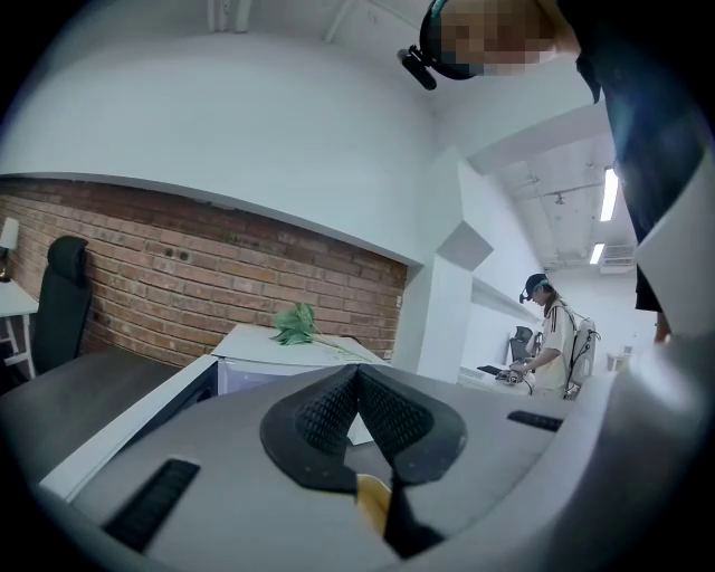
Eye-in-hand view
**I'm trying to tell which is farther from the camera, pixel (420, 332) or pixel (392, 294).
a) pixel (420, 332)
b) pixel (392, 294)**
b

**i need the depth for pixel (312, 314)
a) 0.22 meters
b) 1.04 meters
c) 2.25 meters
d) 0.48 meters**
d

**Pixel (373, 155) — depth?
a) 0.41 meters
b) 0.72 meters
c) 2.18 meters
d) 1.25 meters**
b

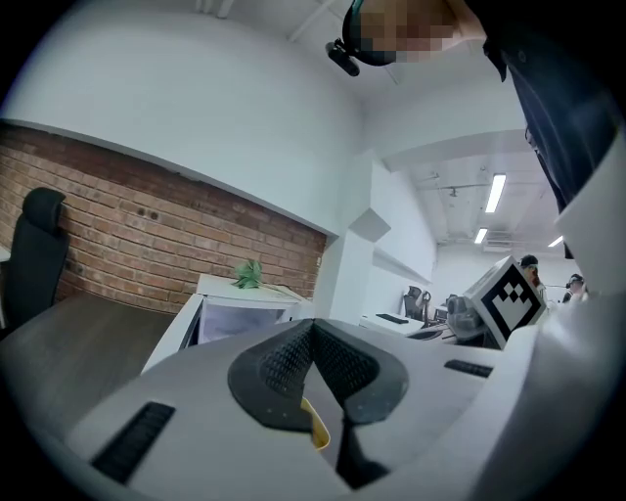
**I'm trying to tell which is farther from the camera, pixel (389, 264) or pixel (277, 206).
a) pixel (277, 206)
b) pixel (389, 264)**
b

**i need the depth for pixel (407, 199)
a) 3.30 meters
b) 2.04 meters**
b

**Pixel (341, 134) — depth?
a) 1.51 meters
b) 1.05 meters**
b

